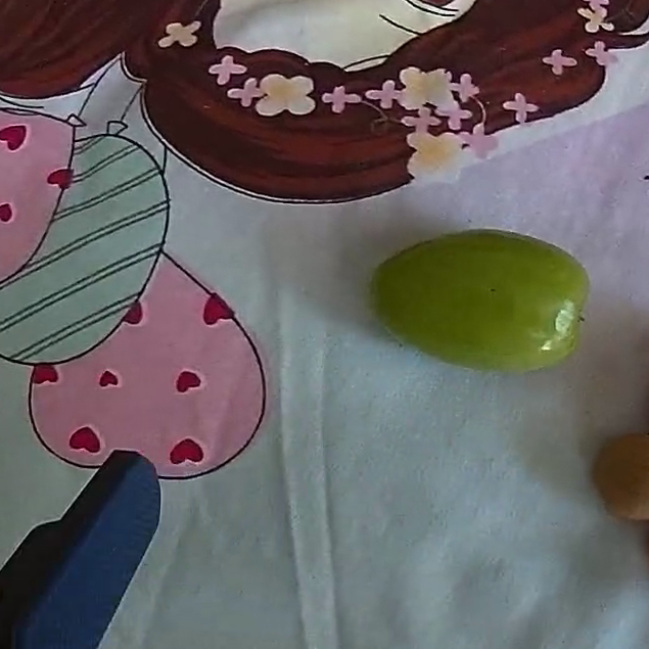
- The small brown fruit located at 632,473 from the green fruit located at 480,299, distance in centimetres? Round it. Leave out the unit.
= 6
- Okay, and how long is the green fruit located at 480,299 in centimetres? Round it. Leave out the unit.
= 5
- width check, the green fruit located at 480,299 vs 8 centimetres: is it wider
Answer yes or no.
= no
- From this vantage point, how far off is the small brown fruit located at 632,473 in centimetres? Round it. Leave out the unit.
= 16
